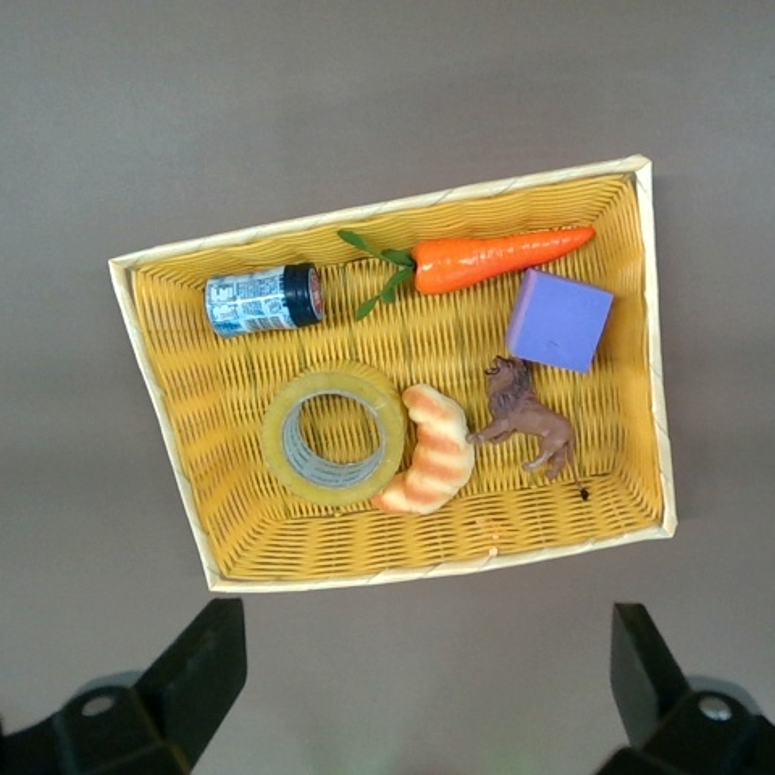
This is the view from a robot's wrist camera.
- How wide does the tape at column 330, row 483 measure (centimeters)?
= 11.1
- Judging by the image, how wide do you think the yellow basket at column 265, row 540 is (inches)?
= 15.1
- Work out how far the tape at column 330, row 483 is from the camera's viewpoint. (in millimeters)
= 507
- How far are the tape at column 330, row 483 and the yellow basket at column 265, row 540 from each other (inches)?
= 4.0
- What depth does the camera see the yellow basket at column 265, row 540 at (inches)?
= 21.8
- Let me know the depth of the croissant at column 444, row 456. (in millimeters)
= 507
